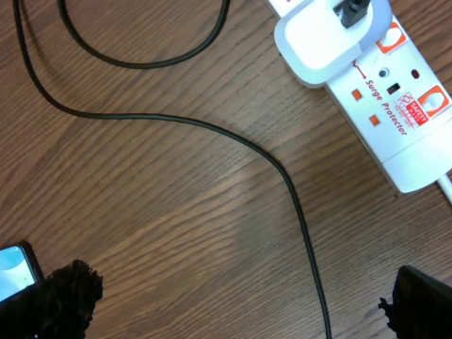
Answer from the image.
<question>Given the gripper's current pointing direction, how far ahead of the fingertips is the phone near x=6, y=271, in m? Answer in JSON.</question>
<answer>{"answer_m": 0.163}</answer>
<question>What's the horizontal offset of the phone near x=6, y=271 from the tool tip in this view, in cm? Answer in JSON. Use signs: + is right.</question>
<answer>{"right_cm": -24.6}</answer>
